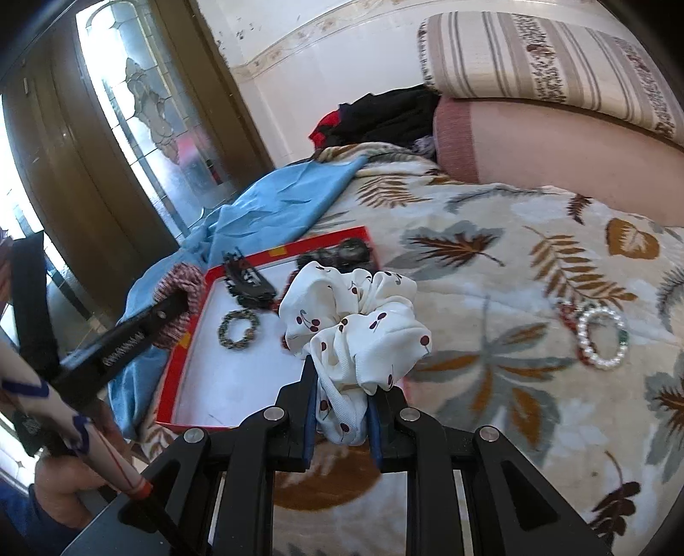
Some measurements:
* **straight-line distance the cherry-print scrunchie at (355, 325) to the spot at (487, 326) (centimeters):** 18.6
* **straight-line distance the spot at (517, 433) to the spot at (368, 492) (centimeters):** 12.2
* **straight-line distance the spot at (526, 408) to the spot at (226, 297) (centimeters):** 39.5
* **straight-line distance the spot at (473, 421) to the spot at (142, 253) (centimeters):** 109.5
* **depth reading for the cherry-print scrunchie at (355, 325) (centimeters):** 10.0
